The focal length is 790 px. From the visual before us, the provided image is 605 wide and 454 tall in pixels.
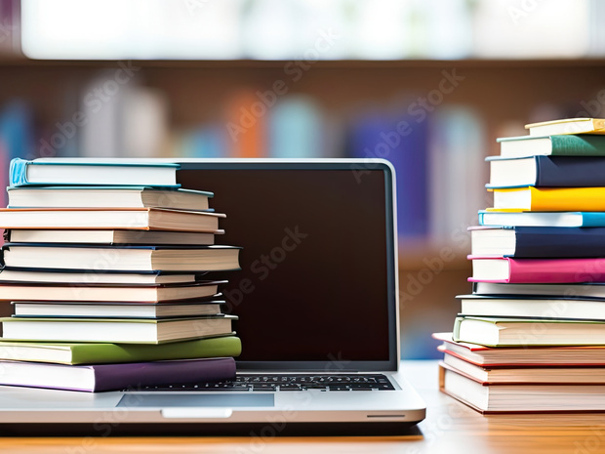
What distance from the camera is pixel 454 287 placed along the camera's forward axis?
2.14 metres

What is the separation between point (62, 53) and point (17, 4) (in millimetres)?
163

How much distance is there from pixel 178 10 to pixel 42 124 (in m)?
0.47

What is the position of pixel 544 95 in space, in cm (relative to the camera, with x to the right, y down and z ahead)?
(67, -36, 214)

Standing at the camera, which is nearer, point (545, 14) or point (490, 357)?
point (490, 357)

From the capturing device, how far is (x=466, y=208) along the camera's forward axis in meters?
1.98

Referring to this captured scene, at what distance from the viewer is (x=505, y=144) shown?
88 cm

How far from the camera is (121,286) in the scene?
2.58ft

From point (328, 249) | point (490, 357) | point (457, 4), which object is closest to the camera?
point (490, 357)

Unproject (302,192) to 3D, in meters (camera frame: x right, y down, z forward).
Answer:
(0.00, -0.04, 1.02)

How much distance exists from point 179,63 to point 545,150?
140cm

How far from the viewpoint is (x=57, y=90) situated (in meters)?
2.14

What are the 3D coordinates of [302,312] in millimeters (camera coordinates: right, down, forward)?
(0, 105, 967)

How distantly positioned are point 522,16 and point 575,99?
272 millimetres

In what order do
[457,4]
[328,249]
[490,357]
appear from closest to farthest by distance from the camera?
1. [490,357]
2. [328,249]
3. [457,4]

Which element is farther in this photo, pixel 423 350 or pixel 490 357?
pixel 423 350

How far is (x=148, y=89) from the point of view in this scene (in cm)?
212

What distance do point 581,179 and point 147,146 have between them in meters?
1.40

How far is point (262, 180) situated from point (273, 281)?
0.13m

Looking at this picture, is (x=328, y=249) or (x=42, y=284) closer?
(x=42, y=284)

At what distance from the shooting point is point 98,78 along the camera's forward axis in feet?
6.85

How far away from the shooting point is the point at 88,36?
6.71 ft

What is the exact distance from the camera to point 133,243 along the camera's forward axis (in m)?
0.81
